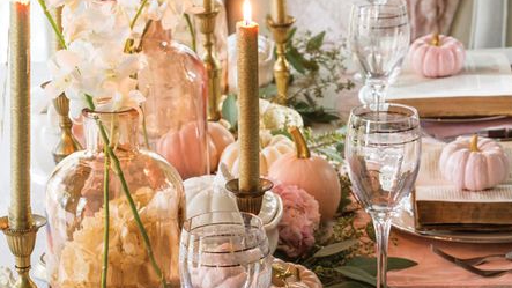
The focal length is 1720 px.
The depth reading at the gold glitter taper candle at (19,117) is 1.53 m.
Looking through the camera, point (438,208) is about 1.98 m away.
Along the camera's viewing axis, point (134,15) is 1.64 m out.
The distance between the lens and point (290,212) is 1.88 m.
